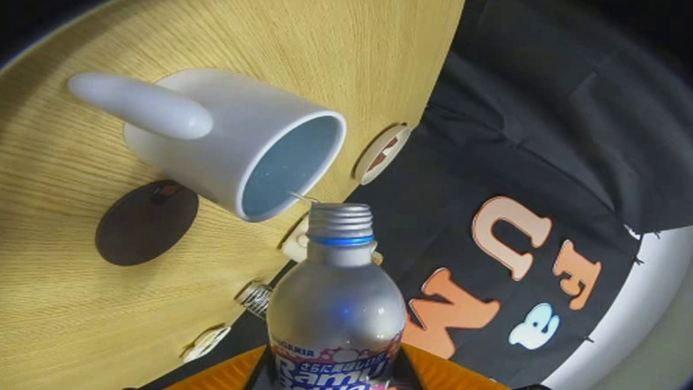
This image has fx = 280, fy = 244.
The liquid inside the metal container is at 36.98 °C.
Estimate depth: pixel (322,293). Answer in cm. Roughly is fine. Leave out the unit.
=> 10
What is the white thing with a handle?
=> Mug
what depth is pixel (251,137) at
Answer in cm. Roughly is fine. Leave out the unit.
=> 11
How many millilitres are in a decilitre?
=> 100 millilitres
Pixel (151,176) and the silvery bottle located at (337,315): which is further from the camera?
=> pixel (151,176)
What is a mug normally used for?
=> It is used for holding and drinking beverages.
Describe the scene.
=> A silvery metal bottle is held close to the camera, with its open neck near a white mug on a light wooden surface. A dark round disc and a few small objects are also on the wood. Behind them, colourful letters are attached to a black cloth.
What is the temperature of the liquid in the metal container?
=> The liquid is at 36.98 °C.
distance from camera to pixel (210,386) (cm)? Roughly is fine. Leave out the unit.
=> 8
